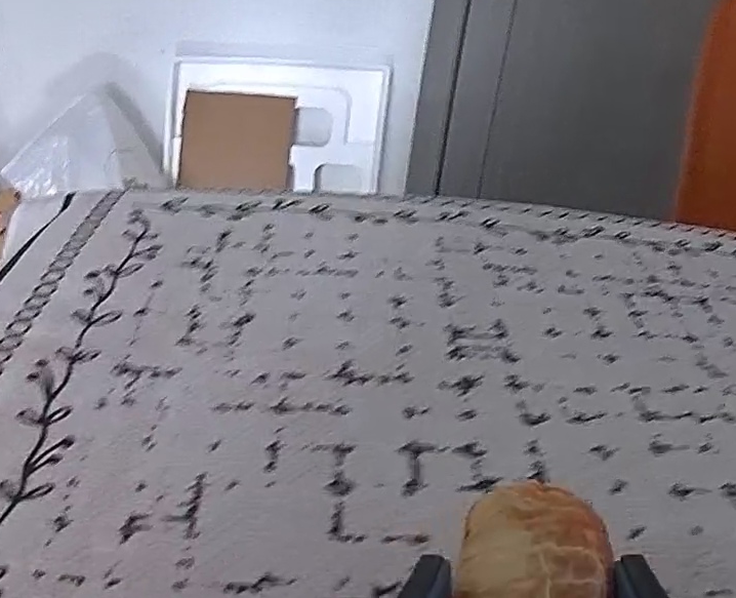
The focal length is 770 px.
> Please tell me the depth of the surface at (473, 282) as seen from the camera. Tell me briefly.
About 0.356 m.
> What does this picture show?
A gripper holds a rounded, golden-brown object that looks like bread over a pale surface with a dark dashed pattern and a leafy vine border, with a white molded tray, a brown square piece and a grey panel behind.
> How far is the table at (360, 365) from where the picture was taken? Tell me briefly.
0.289 m.
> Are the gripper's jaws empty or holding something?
They are holding a rounded, golden-brown object.
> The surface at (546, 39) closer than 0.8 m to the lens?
No.
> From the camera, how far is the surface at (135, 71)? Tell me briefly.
1.578 m from the camera.
